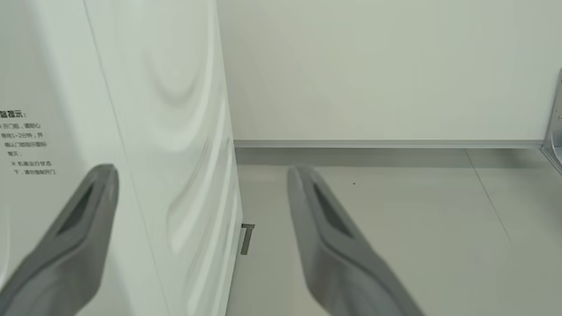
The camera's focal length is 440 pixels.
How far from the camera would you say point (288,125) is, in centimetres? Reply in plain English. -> Point (288,125) is at a depth of 96.7 cm.
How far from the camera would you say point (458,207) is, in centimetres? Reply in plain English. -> Looking through the camera, point (458,207) is about 92.6 cm away.
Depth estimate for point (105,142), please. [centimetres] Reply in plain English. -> Point (105,142) sits 27.1 cm from the camera.
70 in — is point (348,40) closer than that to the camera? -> Yes
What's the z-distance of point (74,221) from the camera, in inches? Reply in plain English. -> Point (74,221) sits 3.3 in from the camera.
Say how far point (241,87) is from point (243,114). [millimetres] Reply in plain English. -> Straight-line distance, point (241,87) to point (243,114): 61 mm.
